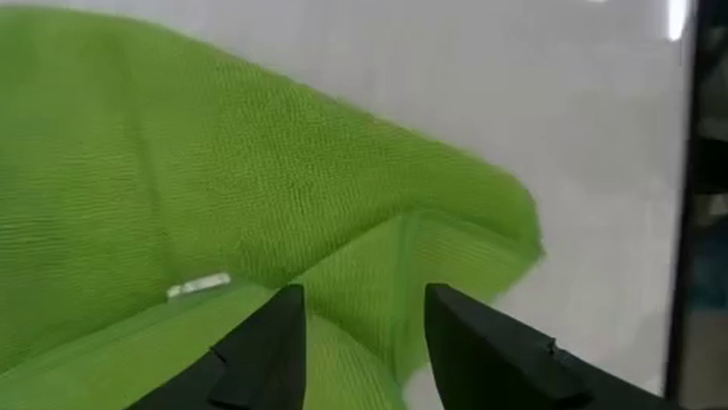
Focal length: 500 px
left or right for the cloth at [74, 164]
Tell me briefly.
I'm going with left.

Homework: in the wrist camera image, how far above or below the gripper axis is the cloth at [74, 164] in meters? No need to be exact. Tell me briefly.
It's 0.02m up.

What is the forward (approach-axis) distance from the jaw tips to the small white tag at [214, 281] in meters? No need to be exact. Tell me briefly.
0.06m along the approach axis.

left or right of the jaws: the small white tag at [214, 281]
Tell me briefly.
Left, as far as I can tell.

